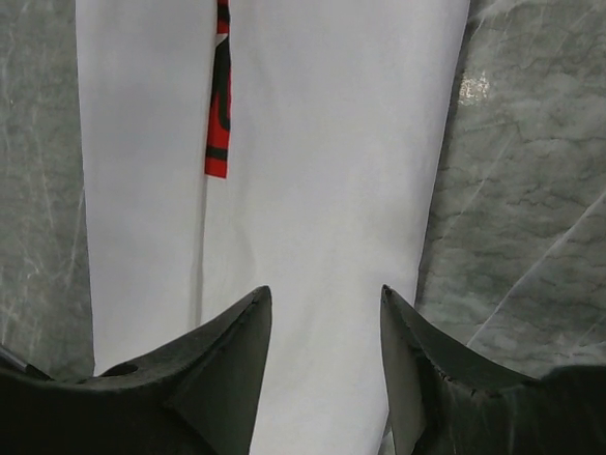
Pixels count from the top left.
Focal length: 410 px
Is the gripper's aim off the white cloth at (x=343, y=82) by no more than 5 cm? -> Yes.
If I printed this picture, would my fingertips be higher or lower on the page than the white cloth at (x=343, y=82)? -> Lower.
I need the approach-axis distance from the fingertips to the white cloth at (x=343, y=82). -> 0.105 m.
